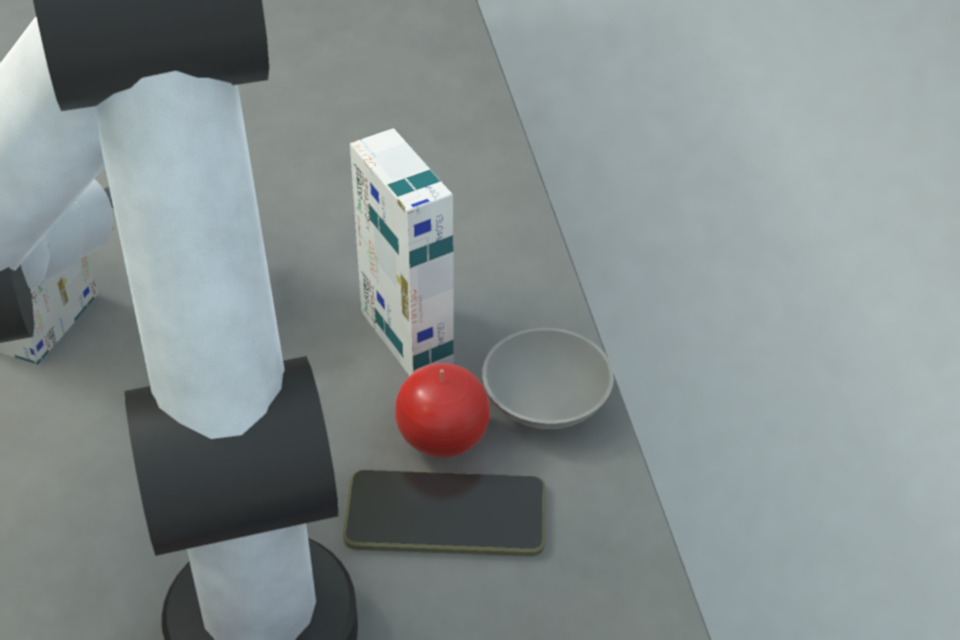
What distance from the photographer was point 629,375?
6.670 ft

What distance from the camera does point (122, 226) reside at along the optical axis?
73.6 centimetres

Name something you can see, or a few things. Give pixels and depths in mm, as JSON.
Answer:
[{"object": "phone", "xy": [445, 513], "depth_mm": 1013}, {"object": "bowl", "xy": [547, 377], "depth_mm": 1116}]

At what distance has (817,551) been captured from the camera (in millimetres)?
1813

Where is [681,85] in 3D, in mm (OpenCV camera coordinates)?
(368, -428, 2554)

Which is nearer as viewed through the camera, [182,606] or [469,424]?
[182,606]

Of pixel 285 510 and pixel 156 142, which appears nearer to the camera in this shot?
pixel 156 142

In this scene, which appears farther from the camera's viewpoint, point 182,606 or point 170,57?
point 182,606

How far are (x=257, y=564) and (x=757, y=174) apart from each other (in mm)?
1697

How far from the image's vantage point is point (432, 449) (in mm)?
1029

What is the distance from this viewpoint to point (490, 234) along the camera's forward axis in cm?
124.6

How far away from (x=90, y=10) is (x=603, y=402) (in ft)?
1.741

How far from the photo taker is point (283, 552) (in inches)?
33.12

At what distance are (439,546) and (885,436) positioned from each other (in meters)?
1.131

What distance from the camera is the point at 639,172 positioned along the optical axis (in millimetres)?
2371

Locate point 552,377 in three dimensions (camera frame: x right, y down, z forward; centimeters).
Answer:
(5.8, 4.6, 111.6)

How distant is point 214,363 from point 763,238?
162.2 centimetres

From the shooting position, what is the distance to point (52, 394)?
110.3 cm
